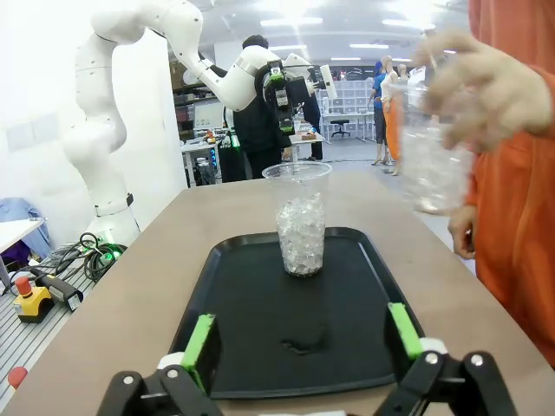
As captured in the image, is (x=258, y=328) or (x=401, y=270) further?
(x=401, y=270)

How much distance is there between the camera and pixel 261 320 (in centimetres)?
34.5

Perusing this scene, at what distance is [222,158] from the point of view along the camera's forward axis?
10.167 feet

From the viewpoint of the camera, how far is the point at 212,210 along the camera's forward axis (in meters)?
0.766

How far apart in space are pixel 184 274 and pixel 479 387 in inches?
17.63

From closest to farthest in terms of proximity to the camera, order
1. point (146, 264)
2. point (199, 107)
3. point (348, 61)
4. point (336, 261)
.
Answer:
1. point (336, 261)
2. point (146, 264)
3. point (199, 107)
4. point (348, 61)

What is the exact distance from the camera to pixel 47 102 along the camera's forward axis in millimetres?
1681

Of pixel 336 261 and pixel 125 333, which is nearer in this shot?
pixel 125 333

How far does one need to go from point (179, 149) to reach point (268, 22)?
11.354ft

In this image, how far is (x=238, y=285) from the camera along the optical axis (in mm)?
419

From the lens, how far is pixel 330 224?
1.943ft

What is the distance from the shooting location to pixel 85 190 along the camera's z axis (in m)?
1.940

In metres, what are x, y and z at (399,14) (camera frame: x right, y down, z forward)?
(1.958, -3.130, 3.866)

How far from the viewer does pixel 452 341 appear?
259 mm

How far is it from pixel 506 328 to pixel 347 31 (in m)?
5.678

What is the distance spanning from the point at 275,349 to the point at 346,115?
18.580 ft

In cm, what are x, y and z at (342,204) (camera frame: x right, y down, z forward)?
(15.7, -2.9, 68.3)

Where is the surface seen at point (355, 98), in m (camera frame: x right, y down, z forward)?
(1.532, -2.180, 5.340)

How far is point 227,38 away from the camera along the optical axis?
4954 mm

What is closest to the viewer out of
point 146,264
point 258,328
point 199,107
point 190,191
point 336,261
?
point 258,328

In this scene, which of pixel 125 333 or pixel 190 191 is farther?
pixel 190 191

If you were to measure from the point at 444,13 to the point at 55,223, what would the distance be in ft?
18.302

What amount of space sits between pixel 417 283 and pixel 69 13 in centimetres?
236.3
